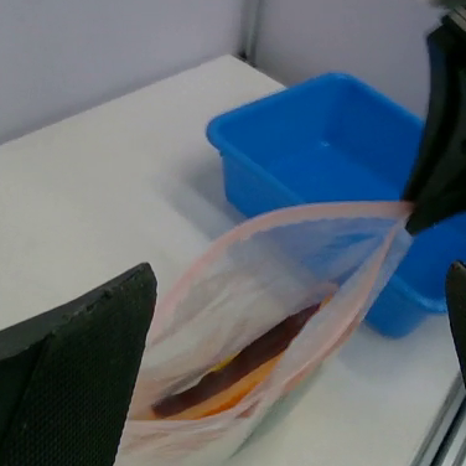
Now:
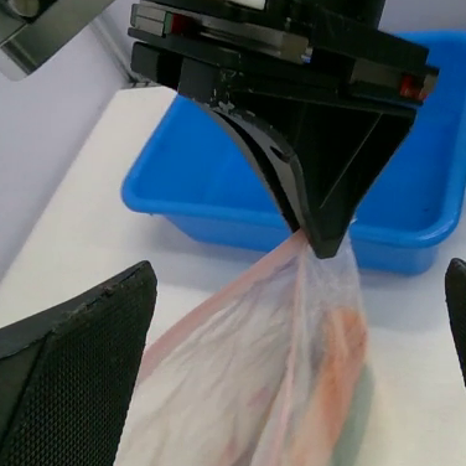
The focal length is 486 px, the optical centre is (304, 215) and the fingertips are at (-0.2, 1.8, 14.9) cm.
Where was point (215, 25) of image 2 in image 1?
out of view
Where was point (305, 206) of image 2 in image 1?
[437, 191]
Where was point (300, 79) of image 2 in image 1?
out of view
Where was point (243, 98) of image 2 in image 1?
out of view
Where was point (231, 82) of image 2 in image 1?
out of view
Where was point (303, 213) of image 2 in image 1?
[429, 194]
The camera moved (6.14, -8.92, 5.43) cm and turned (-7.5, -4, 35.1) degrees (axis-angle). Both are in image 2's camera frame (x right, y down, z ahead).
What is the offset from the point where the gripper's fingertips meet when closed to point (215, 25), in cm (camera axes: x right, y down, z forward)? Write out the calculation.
Same point in image 1: out of view, so can't triangulate
Estimated depth ≈ 14.2 cm
Right of the camera = (x - centre x) * depth / focal length = (215 - 304) * 14.2 / 486 = -2.6 cm
Down from the camera = (y - centre y) * depth / focal length = (25 - 215) * 14.2 / 486 = -5.6 cm
From the fingertips = (right, down, depth) - fingertips = (-2.6, -5.6, 14.2) - (-0.2, 1.8, 14.9) = (-2.4, -7.4, -0.7) cm
Is that point where the fingertips would close? no
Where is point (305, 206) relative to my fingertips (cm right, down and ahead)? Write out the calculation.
Same point in image 1: (437, 191)
Lens distortion: small
Without the rotation = (437, 191) rotated by (7.5, 4, -35.1) degrees = (417, 43)
Shift in y = 43 - 206 = -163 px
Pixels from centre = 43 - 215 = -172 px
Depth = (focal length * move down - pixels from centre * move ahead) / shift = (486 * (-8.92) - (-172) * 5.43) / (-163) = (-4335.12 - (-933.96)) / (-163) = -3401.16 / (-163) = 20.9 cm
Right of the camera = (x - centre x) * depth / focal length = (305 - 304) * 20.9 / 486 = 0.0 cm
Down from the camera = (y - centre y) * depth / focal length = (206 - 215) * 20.9 / 486 = -0.4 cm
From the fingertips = (right, down, depth) - fingertips = (0.0, -0.4, 20.9) - (-0.2, 1.8, 14.9) = (0.2, -2.2, 6.0) cm
Is that point where the fingertips would close? no
